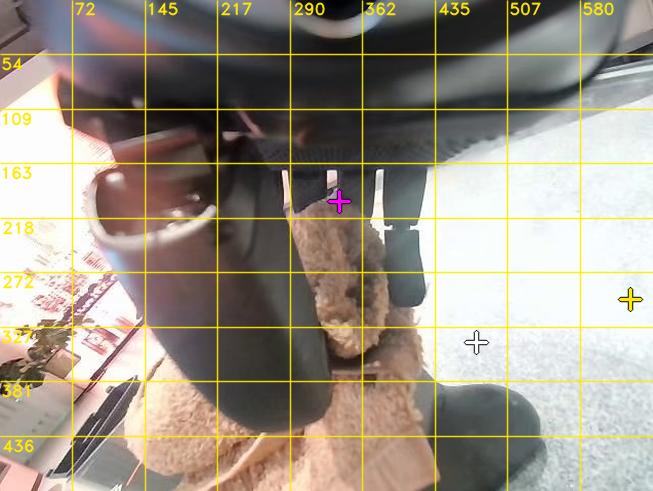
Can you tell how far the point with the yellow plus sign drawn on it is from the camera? Approximately 39.3 cm.
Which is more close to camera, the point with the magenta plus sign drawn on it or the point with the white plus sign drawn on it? The point with the magenta plus sign drawn on it, I think.
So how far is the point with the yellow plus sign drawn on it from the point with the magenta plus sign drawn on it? 48.2 cm or so.
